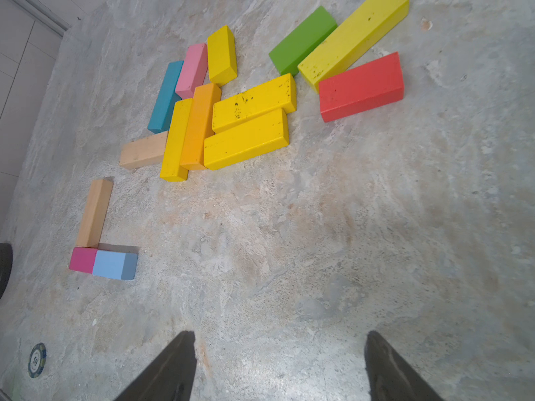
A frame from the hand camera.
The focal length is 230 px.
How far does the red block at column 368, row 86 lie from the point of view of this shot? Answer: Around 17.2cm.
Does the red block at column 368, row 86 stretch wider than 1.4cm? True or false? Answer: true
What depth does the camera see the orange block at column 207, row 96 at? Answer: 25.1cm.
